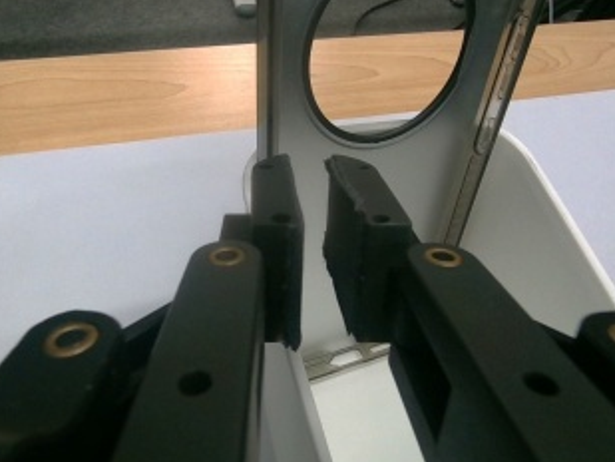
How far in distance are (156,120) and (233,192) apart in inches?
3.44

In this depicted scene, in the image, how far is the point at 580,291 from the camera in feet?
0.440

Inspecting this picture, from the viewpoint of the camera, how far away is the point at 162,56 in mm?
302

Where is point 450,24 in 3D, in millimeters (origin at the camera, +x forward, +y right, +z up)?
(1453, 471, 681)

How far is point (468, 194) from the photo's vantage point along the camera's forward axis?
6.31 inches

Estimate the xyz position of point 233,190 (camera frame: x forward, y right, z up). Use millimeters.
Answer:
(233, -40, 22)

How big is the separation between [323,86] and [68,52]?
43.27 inches

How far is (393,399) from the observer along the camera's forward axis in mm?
191

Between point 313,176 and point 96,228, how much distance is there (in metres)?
0.132

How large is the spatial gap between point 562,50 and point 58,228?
1.370 feet

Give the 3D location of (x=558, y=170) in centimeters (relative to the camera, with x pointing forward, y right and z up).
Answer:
(28.2, 15.8, 3.9)

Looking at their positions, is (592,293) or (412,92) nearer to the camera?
(592,293)

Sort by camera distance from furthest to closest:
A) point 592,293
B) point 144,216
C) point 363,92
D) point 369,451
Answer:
point 363,92, point 144,216, point 369,451, point 592,293

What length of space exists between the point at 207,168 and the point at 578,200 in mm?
224

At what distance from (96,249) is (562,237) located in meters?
0.191

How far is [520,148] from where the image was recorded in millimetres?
148

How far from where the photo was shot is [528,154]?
14.7 cm

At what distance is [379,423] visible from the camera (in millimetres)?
185

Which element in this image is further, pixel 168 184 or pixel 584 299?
pixel 168 184

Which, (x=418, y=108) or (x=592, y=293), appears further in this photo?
(x=418, y=108)

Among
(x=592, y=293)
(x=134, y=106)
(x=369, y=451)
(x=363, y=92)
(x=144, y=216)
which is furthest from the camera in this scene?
(x=363, y=92)

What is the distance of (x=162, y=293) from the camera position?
197 millimetres

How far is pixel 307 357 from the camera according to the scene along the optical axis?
0.193 metres
